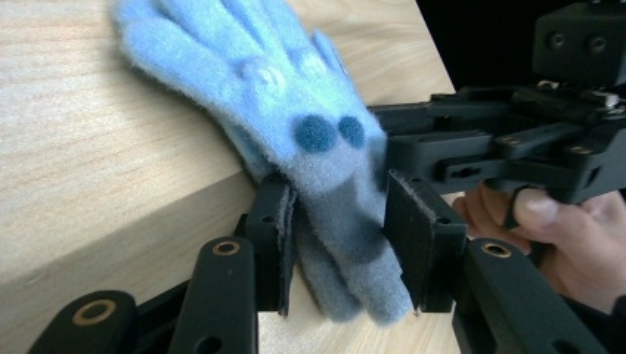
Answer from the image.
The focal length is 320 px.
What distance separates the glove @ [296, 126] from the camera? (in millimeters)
87 mm
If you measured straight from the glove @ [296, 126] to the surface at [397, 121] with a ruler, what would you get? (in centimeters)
8.4 cm
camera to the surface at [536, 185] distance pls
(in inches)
4.9 in
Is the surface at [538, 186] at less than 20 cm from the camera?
yes
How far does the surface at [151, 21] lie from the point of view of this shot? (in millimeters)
77 mm
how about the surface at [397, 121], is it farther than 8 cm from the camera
yes
